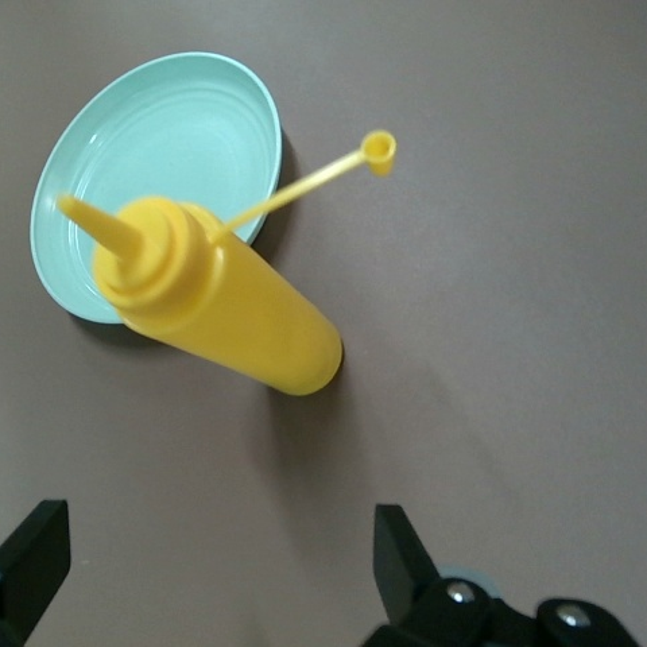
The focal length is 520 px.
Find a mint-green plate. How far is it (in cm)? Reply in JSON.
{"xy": [183, 128], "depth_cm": 37.3}
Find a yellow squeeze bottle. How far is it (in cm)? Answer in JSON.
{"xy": [181, 279], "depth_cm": 15.8}
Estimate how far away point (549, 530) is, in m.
0.22
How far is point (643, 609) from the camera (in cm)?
20.3
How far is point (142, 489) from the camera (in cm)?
31.2
